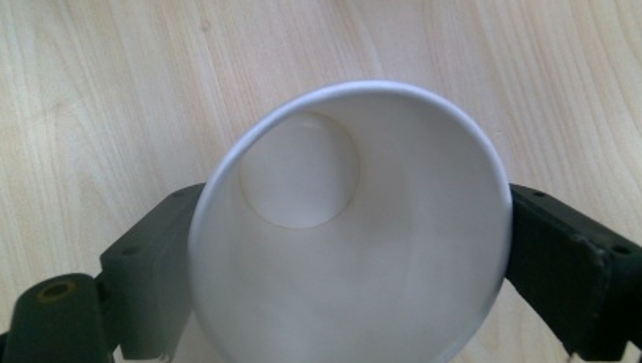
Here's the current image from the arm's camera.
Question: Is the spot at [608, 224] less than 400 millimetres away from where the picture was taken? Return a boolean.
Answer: True

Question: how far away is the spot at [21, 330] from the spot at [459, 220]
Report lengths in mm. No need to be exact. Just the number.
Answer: 94

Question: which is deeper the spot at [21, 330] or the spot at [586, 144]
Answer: spot at [586, 144]

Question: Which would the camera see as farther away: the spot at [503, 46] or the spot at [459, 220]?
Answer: spot at [503, 46]

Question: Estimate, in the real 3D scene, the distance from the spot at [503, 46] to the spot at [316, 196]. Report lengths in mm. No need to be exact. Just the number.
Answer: 130

